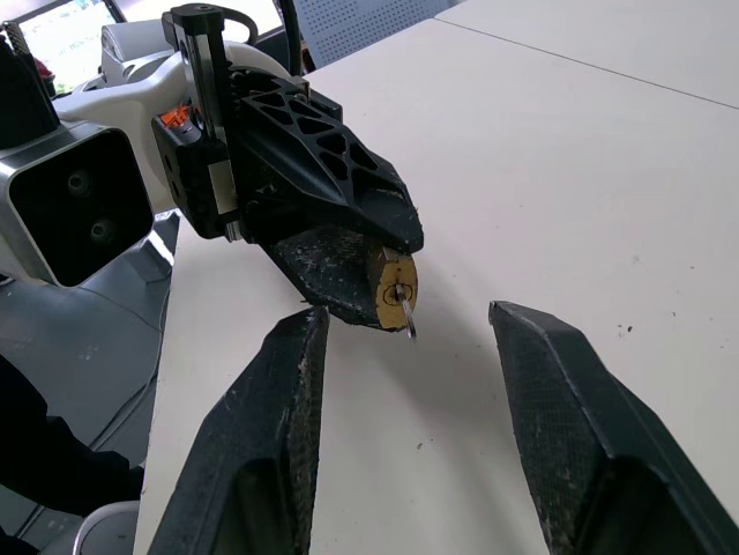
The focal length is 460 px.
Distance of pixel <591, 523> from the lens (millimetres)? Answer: Estimated at 63 millimetres.
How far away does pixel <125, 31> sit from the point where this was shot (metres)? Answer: The camera is 0.176 metres from pixel <125, 31>.
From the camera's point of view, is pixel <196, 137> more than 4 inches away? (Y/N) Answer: Y
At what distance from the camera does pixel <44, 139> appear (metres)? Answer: 0.129 metres from the camera.
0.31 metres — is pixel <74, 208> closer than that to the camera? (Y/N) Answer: Y
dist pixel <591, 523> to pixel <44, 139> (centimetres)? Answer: My estimate is 16.0 centimetres.
